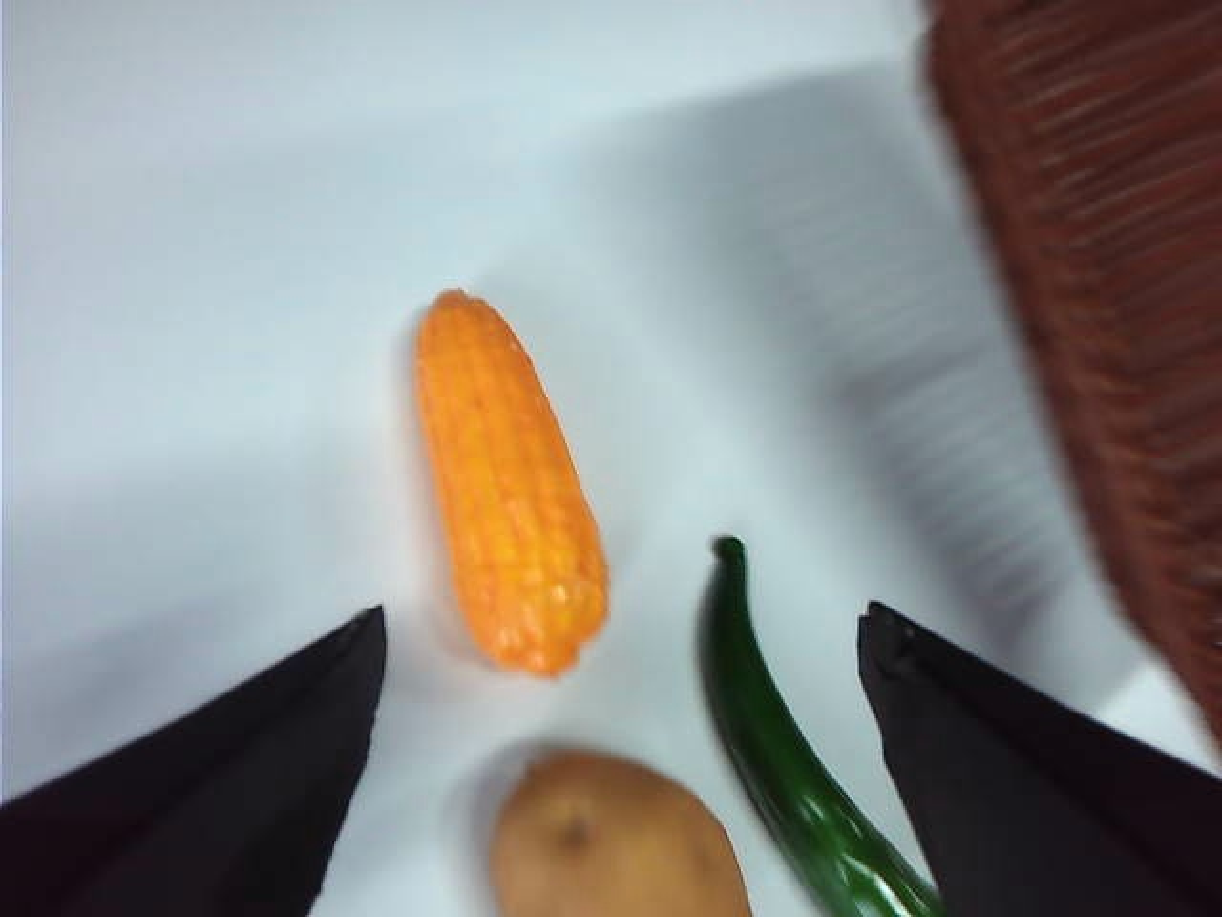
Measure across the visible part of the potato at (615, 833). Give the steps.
Actual size ≈ 6.3 cm
Edge pixels: (493, 833), (724, 833)
Apparent size = 724 − 493 = 231 px
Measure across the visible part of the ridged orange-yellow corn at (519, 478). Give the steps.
Actual size ≈ 4.3 cm
Edge pixels: (439, 497), (571, 466)
Apparent size = √((571 − 439)² + (497 − 466)²) = 136 px
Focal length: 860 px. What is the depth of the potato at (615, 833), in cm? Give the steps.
Depth = focal length × actual size ÷ apparent size = 860 × 6.3 ÷ 231 = 23.5 cm
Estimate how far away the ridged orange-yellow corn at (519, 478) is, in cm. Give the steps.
Depth = focal length × actual size ÷ apparent size = 860 × 4.3 ÷ 136 = 27.2 cm
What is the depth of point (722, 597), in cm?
32.3
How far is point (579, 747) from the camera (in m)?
0.294
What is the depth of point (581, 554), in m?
0.266
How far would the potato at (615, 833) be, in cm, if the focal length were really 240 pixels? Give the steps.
Depth = focal length × actual size ÷ apparent size = 240 × 6.3 ÷ 231 = 6.5 cm
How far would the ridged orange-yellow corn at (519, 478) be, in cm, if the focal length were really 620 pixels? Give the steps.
Depth = focal length × actual size ÷ apparent size = 620 × 4.3 ÷ 136 = 19.6 cm
